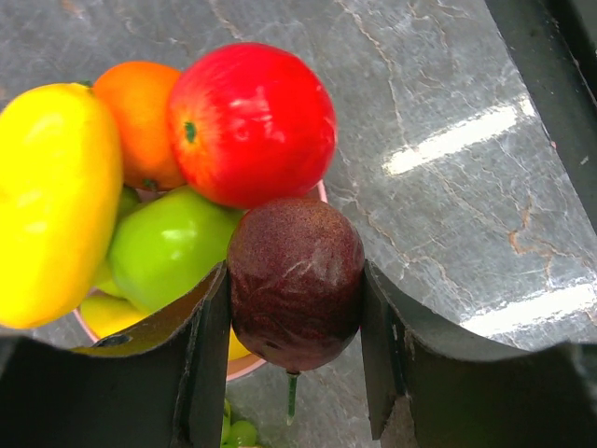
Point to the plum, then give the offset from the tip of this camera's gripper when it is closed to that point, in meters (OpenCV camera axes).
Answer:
(296, 243), offset (-0.001, -0.013, -0.026)

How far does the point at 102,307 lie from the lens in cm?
23.8

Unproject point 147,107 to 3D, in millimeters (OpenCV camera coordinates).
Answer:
(-82, -61, 190)

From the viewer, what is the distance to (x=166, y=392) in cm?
6.3

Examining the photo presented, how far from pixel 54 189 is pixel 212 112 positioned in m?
0.073

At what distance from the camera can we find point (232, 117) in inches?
5.92

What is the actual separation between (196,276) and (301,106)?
96 mm

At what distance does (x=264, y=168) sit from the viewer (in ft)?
0.531

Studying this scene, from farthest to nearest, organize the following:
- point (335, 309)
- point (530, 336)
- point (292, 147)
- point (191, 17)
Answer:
1. point (191, 17)
2. point (530, 336)
3. point (292, 147)
4. point (335, 309)

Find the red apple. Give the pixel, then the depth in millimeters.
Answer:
(252, 121), 152 millimeters

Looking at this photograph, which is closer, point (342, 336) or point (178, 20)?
point (342, 336)

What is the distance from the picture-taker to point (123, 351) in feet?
0.210

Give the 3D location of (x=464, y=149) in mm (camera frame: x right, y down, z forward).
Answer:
(96, -45, 217)

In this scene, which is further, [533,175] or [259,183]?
[533,175]

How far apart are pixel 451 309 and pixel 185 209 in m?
0.162

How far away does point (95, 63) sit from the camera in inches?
11.37

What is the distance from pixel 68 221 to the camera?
0.153 meters

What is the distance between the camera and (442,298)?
0.717ft

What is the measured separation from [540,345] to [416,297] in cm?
7.2
